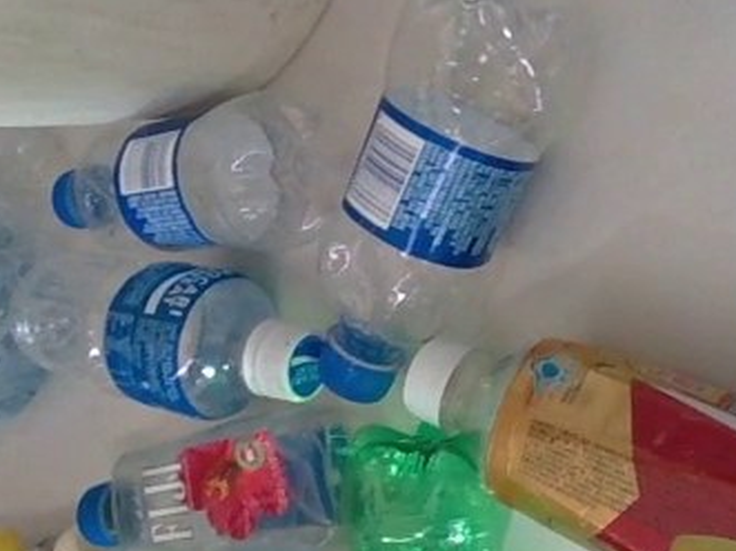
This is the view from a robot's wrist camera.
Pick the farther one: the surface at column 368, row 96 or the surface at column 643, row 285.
The surface at column 368, row 96.

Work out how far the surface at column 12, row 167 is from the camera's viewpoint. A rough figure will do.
48 cm.

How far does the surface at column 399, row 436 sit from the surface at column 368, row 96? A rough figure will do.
14 cm.

